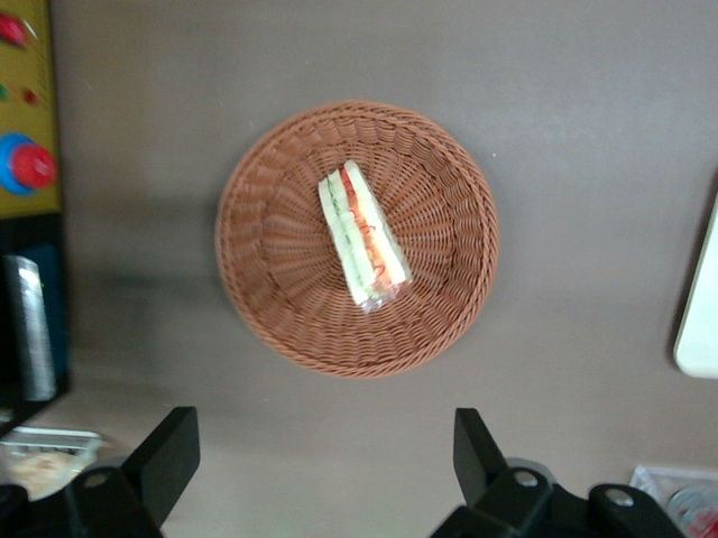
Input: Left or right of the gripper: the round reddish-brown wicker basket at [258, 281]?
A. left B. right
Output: A.
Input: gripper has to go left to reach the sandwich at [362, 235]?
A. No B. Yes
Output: A.
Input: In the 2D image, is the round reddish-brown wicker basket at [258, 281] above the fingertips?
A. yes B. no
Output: A.
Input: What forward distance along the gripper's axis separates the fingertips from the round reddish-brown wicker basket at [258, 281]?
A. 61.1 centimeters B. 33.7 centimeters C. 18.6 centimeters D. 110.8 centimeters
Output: B.
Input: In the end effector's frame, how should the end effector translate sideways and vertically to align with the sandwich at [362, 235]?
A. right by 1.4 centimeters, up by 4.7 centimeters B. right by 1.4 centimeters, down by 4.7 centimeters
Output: A.
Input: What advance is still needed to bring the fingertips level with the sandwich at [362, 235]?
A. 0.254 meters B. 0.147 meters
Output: A.
